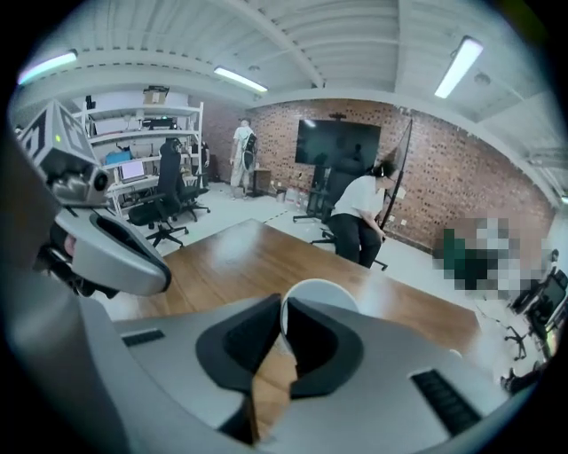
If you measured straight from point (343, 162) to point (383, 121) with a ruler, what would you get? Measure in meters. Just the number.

1.57

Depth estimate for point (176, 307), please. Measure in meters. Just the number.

0.20

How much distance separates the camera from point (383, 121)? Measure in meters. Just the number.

1.67

